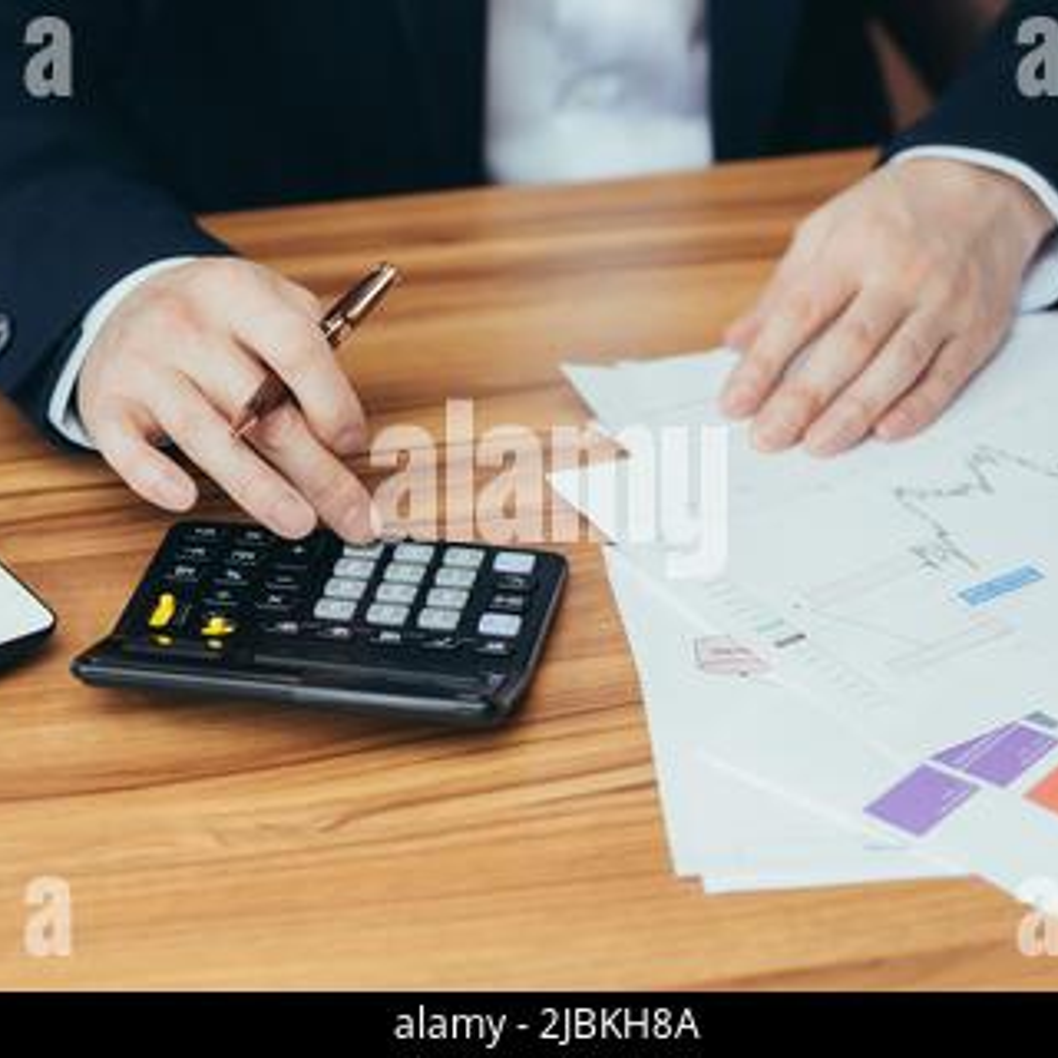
### How long is the black calculator? No need to be exact. Don't use digits.
nineteen centimetres

### Need depth of the black calculator from the camera. No need to be exact. Don't use digits.
one hundred nine centimetres

